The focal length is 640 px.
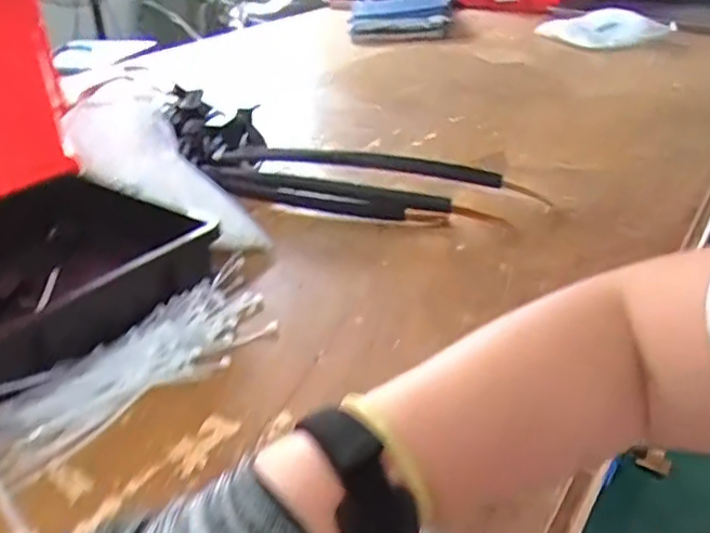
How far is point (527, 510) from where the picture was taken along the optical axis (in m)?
0.348

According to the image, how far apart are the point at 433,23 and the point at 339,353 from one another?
1.118 m

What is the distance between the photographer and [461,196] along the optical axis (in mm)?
683

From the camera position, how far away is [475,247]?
0.652 meters

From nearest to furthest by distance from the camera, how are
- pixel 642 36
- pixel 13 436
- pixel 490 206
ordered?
pixel 13 436 → pixel 490 206 → pixel 642 36

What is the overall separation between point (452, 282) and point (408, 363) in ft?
0.409

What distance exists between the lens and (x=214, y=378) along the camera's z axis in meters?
0.492

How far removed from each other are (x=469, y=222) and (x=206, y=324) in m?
0.293

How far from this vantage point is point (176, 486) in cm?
40.7

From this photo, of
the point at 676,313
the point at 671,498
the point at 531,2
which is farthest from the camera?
the point at 531,2

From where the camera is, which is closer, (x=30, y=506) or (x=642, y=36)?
(x=30, y=506)

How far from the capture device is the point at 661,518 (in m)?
0.502

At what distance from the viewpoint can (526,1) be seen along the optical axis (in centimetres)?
156.9

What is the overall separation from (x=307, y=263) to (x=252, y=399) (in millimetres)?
193

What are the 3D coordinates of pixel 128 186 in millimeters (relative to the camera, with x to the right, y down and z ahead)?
(-227, -80, 643)

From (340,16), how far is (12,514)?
130.1cm

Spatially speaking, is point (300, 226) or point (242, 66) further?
point (242, 66)

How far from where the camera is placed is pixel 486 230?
66.8 centimetres

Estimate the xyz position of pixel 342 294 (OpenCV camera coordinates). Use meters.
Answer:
(-0.011, 0.025, 0.588)

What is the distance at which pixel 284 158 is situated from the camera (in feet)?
2.383

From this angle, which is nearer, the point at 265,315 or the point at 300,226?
the point at 265,315

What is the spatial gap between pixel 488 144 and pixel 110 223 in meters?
0.492

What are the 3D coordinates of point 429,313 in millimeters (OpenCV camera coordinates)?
(64, 41, 553)
